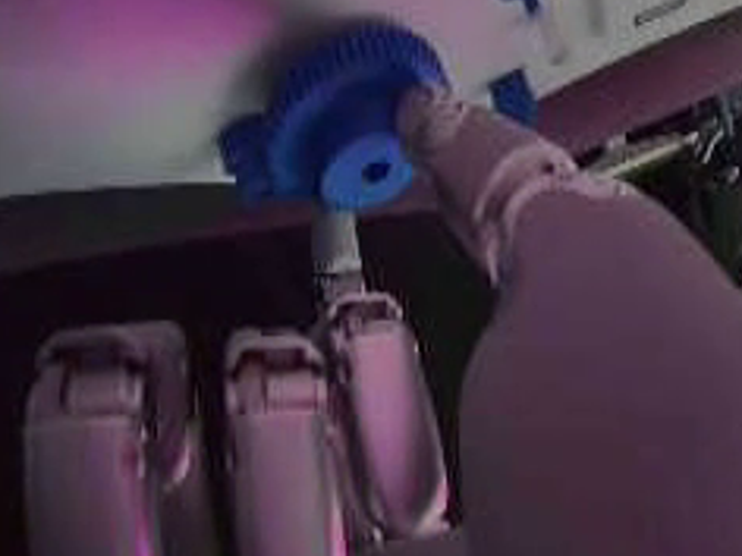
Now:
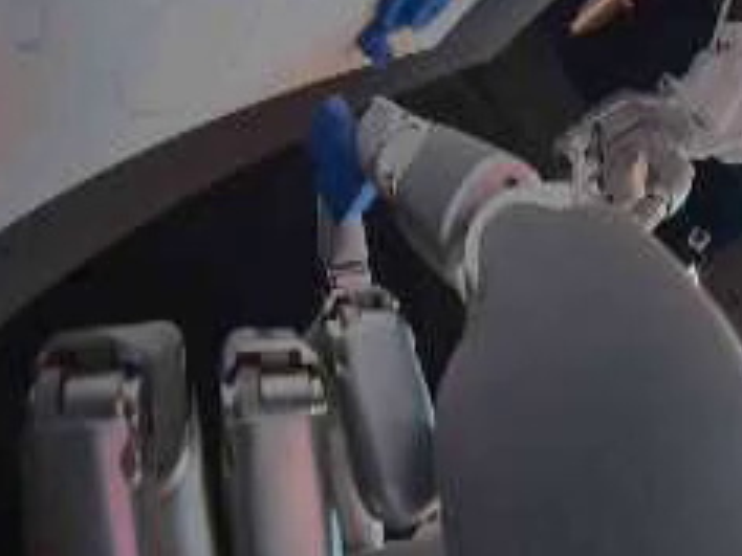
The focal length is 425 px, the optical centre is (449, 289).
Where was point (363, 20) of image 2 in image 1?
[235, 110]
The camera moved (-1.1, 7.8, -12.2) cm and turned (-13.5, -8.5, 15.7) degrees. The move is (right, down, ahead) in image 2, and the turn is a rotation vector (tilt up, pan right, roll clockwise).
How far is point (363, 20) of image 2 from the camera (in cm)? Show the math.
Same point in image 1: (235, 110)
Lens distortion: too large to triangulate
Depth ≈ 24.2 cm
